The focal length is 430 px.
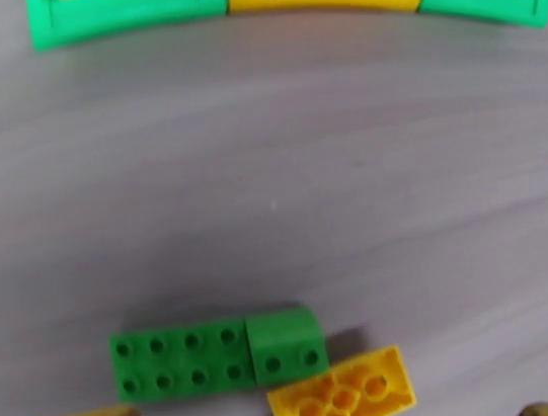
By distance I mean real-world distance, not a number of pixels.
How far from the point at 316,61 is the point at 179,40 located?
3.39 inches

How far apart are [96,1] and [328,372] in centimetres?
22.8

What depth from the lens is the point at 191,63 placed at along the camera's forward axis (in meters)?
0.239

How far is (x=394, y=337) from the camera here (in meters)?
0.203

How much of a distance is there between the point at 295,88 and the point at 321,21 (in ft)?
0.195

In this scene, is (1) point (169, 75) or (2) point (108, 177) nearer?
(2) point (108, 177)

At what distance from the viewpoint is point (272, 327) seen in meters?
0.179

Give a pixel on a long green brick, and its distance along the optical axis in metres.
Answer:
[182, 358], 0.172 metres

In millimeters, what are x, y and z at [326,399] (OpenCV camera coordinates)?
(22, 84, 173)

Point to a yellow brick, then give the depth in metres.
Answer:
(342, 411), 0.171 metres

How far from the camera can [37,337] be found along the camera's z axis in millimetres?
185

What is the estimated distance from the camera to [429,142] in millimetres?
240

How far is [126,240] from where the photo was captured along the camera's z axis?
0.205 meters

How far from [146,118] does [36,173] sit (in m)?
0.071

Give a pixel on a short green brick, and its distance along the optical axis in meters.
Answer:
(287, 344), 0.171 meters

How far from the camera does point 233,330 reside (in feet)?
0.578

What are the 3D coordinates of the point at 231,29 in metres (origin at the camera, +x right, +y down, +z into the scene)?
(-0.029, -0.112, 0.249)

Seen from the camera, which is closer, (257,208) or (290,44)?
(257,208)

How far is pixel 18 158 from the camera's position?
0.693 feet

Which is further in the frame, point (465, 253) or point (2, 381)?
point (465, 253)
